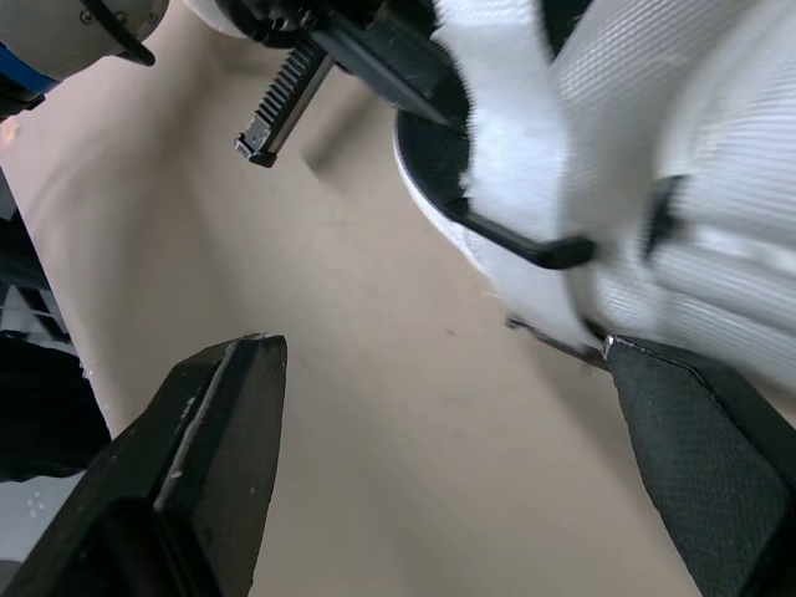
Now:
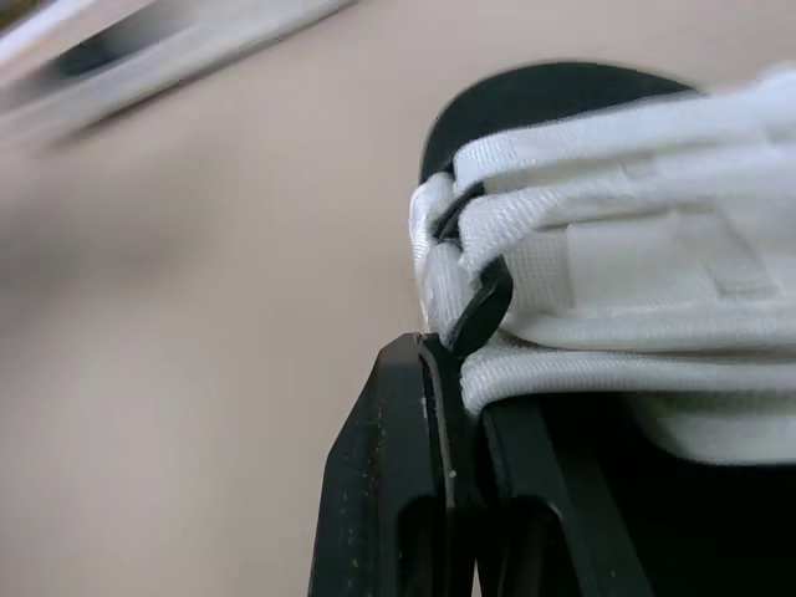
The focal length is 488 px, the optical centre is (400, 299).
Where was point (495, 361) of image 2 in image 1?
moved
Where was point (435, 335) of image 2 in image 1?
on the gripper
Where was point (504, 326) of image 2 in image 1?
moved
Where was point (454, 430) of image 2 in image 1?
on the gripper
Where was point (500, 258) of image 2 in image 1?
moved
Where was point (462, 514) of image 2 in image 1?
on the gripper
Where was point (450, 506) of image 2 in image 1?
on the gripper
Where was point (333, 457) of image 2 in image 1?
on the gripper
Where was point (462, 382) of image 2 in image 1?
moved
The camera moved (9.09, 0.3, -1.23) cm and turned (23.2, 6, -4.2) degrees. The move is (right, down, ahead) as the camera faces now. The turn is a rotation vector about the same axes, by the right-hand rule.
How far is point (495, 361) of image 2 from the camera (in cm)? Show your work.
Same point in image 1: it moved, so can't triangulate
Depth by eye: about 6.6 cm
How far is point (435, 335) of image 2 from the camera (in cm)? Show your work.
Same point in image 1: it moves with the camera, so can't triangulate
Depth by eye: about 7.5 cm
